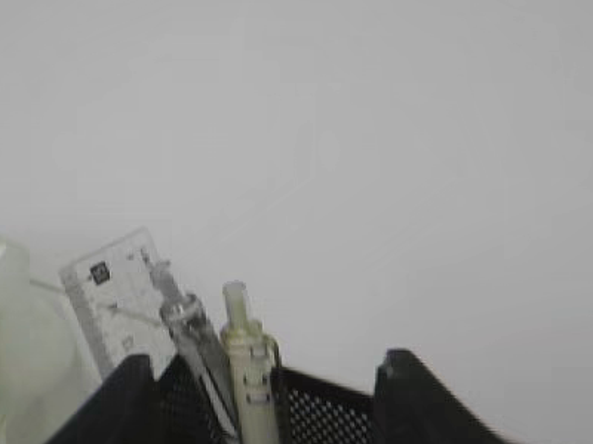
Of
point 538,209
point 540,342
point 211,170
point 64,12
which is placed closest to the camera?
point 540,342

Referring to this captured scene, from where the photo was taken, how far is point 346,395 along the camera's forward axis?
188 mm

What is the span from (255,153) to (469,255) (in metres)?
0.152

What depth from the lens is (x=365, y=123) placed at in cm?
47.5

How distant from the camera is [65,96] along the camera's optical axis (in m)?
0.528

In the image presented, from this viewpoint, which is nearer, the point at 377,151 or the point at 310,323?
the point at 310,323

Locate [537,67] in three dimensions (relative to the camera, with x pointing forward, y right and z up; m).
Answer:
(0.515, 0.167, 0.108)

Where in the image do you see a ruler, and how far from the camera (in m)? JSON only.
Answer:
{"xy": [122, 298], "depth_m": 0.184}

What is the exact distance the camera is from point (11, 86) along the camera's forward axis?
21.46 inches

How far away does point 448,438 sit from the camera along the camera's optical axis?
0.293 ft

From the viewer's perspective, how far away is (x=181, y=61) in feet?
1.833

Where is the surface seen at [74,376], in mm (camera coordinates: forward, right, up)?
(327, -100, -70)

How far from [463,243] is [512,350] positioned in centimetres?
7.2

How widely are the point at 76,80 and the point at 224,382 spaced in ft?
1.351

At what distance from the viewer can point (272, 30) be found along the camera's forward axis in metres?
0.589

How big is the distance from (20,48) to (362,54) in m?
0.281

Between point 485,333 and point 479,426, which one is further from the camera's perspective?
point 485,333

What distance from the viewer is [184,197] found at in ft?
1.400
